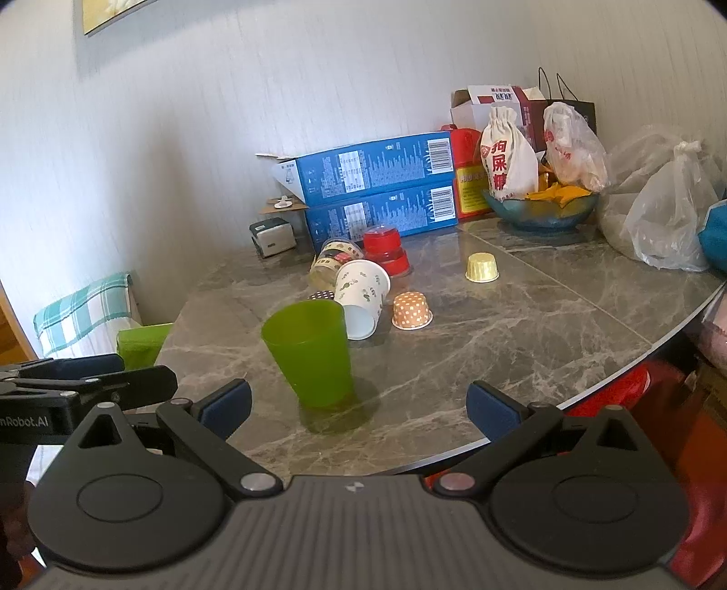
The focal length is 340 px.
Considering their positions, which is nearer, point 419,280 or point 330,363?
point 330,363

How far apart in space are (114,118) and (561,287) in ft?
3.666

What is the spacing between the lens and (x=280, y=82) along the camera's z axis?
731 mm

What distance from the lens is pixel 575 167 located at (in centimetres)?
47.6

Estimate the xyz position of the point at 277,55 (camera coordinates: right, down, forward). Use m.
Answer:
(-0.219, -0.659, 0.694)

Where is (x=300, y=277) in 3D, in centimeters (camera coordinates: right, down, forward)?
(-11.0, -5.1, 61.2)

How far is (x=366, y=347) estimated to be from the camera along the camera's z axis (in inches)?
14.93

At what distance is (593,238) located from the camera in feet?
1.649

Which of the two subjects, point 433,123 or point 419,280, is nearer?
point 419,280

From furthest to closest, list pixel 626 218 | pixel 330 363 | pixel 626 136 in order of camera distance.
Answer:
pixel 626 136, pixel 626 218, pixel 330 363

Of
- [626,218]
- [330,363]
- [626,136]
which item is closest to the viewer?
[330,363]

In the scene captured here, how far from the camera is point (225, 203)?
0.837 metres

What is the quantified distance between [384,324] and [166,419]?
1.138 ft

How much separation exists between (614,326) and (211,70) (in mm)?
1009

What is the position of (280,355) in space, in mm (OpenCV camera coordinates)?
(-67, 42, 274)

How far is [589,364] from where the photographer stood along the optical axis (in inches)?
10.52

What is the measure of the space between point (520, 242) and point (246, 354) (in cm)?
48.4

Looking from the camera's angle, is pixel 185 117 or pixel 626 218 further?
pixel 185 117

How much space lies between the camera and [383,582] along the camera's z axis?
34 millimetres

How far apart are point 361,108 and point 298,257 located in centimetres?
45.7

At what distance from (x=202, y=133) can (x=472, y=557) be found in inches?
38.03

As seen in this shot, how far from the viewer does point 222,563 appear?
0.035 metres

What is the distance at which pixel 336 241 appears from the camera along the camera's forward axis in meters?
0.518
